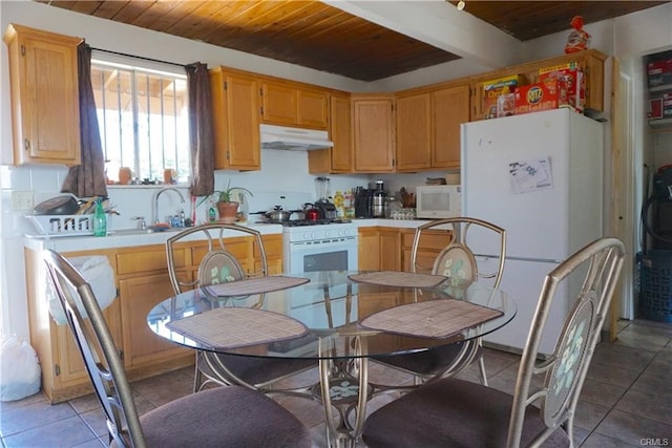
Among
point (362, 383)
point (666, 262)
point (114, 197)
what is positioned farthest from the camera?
point (666, 262)

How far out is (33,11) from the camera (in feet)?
9.32

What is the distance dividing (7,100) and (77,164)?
22.0 inches

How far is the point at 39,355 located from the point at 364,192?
122 inches

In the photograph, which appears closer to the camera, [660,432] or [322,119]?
[660,432]

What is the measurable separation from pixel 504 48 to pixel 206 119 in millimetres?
2456

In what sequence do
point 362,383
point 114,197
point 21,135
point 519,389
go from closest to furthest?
point 519,389 → point 362,383 → point 21,135 → point 114,197

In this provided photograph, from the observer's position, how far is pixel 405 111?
428 centimetres

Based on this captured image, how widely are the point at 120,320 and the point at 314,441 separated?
4.70ft

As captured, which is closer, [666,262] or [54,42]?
[54,42]

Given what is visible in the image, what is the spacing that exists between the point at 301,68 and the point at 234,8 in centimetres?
142

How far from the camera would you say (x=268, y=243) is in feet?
11.2

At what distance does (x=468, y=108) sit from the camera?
12.5ft

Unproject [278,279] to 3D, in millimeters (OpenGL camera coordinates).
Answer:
(-269, -262, -2113)

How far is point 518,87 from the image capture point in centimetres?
338

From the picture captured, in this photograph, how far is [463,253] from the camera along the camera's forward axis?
230cm

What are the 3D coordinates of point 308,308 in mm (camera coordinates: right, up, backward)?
(-100, -305, -1609)

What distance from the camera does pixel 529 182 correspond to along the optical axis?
299 centimetres

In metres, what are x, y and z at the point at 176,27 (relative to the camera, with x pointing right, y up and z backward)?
(-1.18, 1.45, -3.32)

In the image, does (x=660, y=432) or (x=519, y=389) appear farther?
(x=660, y=432)

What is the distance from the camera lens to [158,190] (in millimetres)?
3369

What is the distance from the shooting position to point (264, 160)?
406 cm

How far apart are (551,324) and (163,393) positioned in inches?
96.8
